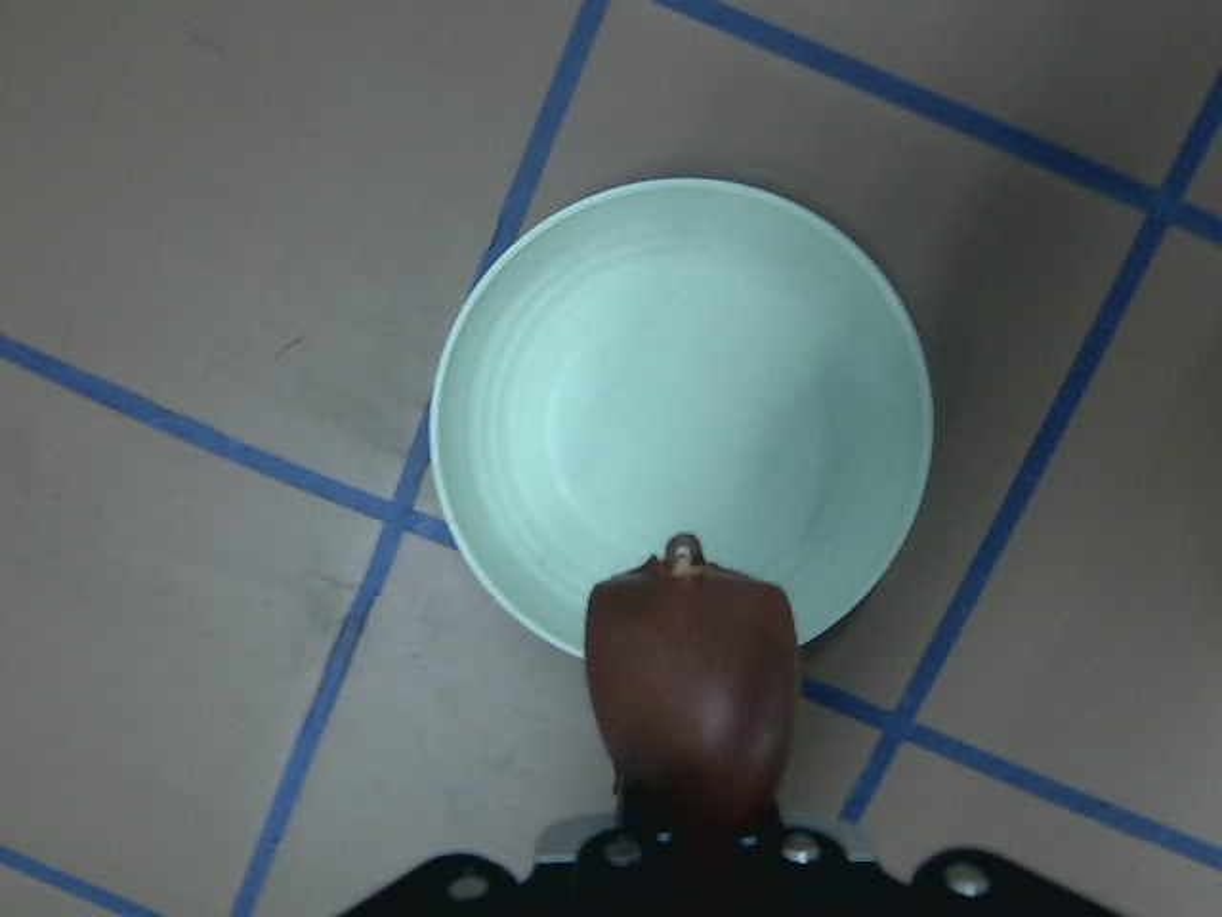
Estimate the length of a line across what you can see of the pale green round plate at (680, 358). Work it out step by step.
Physical size ≈ 19.8 cm
Opposite edges: (433, 428), (930, 398)
Size in pixels = sqrt((930 - 433)^2 + (428 - 398)^2) = 498 px
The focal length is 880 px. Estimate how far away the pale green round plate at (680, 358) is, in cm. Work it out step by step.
Distance from the camera = focal length * physical size / size in pixels = 880 * 19.8 / 498 = 35.0 cm
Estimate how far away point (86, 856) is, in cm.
42.9
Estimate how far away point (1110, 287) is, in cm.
35.9
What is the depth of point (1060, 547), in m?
0.376
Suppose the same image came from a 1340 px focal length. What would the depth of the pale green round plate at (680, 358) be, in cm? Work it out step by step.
Distance from the camera = focal length * physical size / size in pixels = 1340 * 19.8 / 498 = 53.3 cm
